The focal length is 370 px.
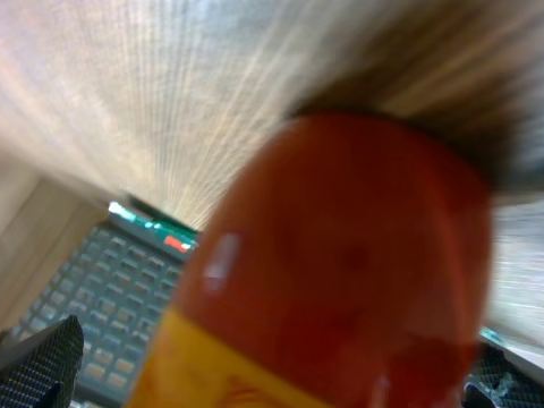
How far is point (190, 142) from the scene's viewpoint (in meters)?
0.134

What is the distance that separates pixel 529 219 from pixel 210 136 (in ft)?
0.293

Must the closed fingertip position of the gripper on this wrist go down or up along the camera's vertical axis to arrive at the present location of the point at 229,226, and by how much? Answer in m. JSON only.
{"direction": "up", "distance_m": 0.030}

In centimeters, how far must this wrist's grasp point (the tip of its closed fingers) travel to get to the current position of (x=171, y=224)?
32.3

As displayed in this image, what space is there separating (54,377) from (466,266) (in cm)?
9.0

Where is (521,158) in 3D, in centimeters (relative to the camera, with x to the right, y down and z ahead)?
(4.3, -0.8, 6.4)

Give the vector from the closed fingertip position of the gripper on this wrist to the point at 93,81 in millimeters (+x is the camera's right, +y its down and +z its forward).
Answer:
(-58, -77, 28)

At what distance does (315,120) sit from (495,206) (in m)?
0.044

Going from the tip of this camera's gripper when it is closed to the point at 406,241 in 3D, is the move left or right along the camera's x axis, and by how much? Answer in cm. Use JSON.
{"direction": "right", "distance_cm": 2.7}

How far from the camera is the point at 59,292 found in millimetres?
549

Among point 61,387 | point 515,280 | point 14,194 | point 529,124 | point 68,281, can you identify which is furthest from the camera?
point 14,194

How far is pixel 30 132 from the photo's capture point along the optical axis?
0.971 feet

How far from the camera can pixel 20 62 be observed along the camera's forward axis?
0.143 m

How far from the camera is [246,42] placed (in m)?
0.069

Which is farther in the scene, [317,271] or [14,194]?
[14,194]

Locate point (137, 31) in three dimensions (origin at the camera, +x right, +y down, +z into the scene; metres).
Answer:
(-0.031, -0.039, 0.082)

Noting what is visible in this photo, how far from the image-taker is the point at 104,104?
14.2cm

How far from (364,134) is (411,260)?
2.4 centimetres

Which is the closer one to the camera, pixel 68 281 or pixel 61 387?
pixel 61 387

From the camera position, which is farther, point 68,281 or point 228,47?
point 68,281

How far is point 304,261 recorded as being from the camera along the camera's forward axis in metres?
0.065

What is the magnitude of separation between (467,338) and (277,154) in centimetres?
4.9

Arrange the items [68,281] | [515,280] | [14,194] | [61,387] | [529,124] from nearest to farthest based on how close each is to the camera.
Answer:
[529,124] → [61,387] → [515,280] → [68,281] → [14,194]

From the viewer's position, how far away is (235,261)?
6.9 cm

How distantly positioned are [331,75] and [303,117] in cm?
1.7

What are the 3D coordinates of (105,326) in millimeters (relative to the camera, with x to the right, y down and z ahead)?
(-257, 190, 558)

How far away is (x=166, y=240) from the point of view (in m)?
0.435
